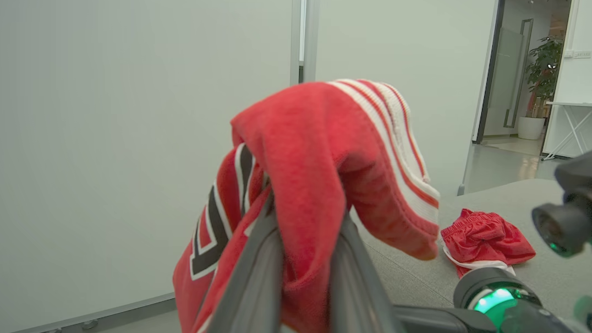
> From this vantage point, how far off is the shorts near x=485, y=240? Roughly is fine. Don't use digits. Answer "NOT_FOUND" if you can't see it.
forty-seven centimetres
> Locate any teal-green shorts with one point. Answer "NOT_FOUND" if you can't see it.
NOT_FOUND
